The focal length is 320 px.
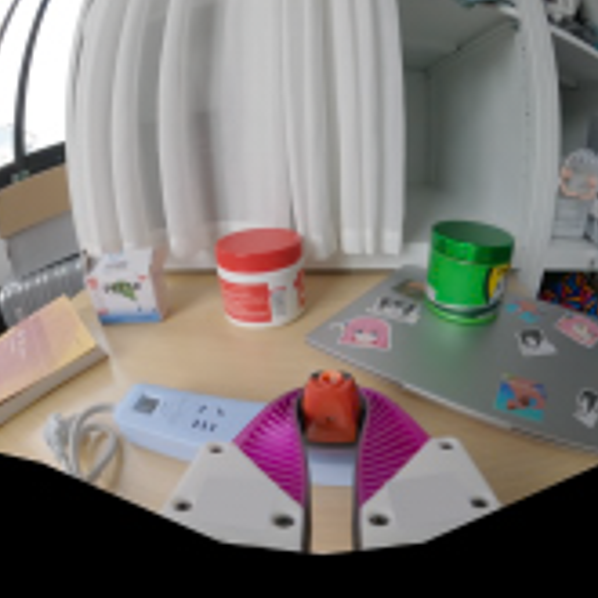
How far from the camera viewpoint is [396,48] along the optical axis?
0.27 meters

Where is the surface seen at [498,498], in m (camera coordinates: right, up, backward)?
(0.123, -0.134, -0.140)

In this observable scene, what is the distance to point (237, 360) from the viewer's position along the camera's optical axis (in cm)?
29.8

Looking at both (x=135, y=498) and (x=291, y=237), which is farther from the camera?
(x=291, y=237)

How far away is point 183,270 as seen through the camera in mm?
476

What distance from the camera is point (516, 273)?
42.4cm

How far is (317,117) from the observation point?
30.5 cm

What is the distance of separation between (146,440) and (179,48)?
42.0cm

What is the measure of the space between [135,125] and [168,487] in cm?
40.7

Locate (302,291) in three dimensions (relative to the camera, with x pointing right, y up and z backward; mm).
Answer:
(4, 8, -348)

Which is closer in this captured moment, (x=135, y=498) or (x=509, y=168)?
(x=135, y=498)

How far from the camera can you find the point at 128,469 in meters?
0.18

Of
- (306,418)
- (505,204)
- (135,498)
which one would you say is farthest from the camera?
(505,204)

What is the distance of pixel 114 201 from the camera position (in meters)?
0.36

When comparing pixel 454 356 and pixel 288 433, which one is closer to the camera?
pixel 288 433

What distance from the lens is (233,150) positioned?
37.5 centimetres

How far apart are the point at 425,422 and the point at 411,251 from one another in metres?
0.25

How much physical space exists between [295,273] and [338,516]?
0.23 metres

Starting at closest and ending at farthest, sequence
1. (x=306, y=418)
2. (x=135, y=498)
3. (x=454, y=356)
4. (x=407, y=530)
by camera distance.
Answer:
(x=407, y=530), (x=306, y=418), (x=135, y=498), (x=454, y=356)

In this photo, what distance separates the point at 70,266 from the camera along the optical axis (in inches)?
24.29

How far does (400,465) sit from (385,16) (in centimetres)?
42.1

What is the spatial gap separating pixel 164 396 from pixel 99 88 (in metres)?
0.39

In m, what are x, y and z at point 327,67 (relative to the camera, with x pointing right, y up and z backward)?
(0.028, 0.262, -0.289)
